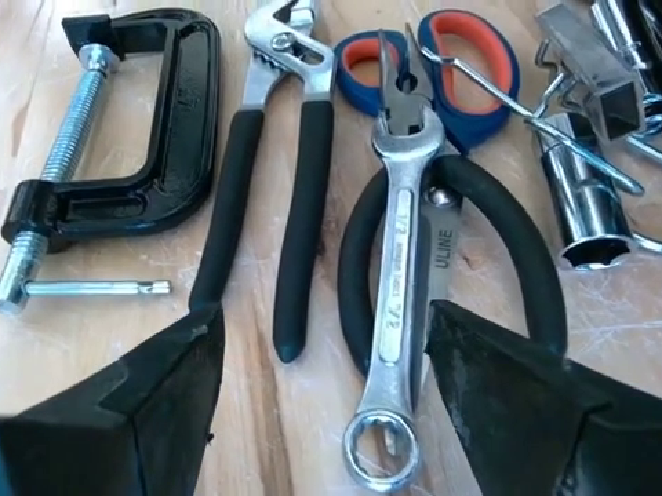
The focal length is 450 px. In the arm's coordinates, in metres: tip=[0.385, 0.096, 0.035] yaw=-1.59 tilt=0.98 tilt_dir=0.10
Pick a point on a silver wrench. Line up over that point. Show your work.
Silver wrench: at (390, 317)
Spot straight below the gripper: (342, 379)
Gap right in the image ≈ 0.017 m
Gap up in the image ≈ 0.013 m
Image right, in the arm's axes = (cos(yaw), sin(yaw)) = (cos(-1.59), sin(-1.59)) = (-0.019, -1.000)
Image up, in the arm's axes = (-sin(yaw), cos(yaw)) = (1.000, -0.019)
Move = gap right × image right + gap up × image up = 0.017 × (-0.019, -1.000) + 0.013 × (1.000, -0.019) = (0.013, -0.017) m
Goal = tip + move = (0.385, 0.096) + (0.013, -0.017) = (0.398, 0.079) m
Distance to move = √(0.013² + (-0.017)²) = 0.021 m
Lined up before the move (within 0.02 m)? 0.021 ≥ 0.02, so no
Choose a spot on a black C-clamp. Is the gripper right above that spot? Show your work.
Black C-clamp: at (186, 121)
Spot straight below the gripper: (342, 379)
Gap right in the image ≈ -0.062 m
Gap up in the image ≈ 0.116 m
Image right, in the arm's axes = (cos(yaw), sin(yaw)) = (cos(-1.59), sin(-1.59)) = (-0.019, -1.000)
Image up, in the arm's axes = (-sin(yaw), cos(yaw)) = (1.000, -0.019)
Move = gap right × image right + gap up × image up = -0.062 × (-0.019, -1.000) + 0.116 × (1.000, -0.019) = (0.117, 0.060) m
Goal = tip + move = (0.385, 0.096) + (0.117, 0.060) = (0.502, 0.156) m
Distance to move = √(0.117² + 0.060²) = 0.131 m
Lined up (within 0.02 m)? 0.131 ≥ 0.02, so no
